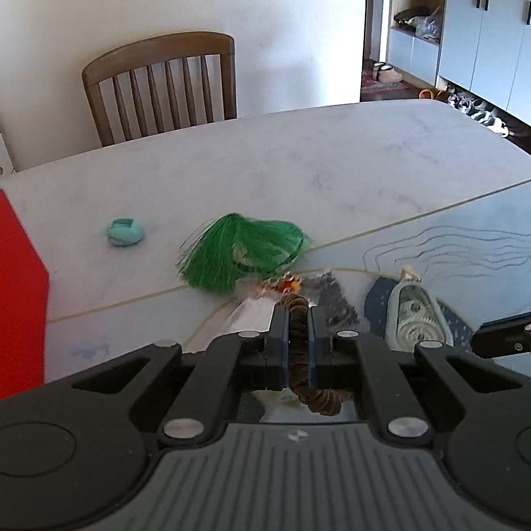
Q1. Depth estimate for the green tassel at column 236, row 246, please. Measure in m. No need to be exact.
A1. 0.31 m

Q2. Whats the length of the green tassel at column 236, row 246
Measure in m. No need to be exact.
A2. 0.11 m

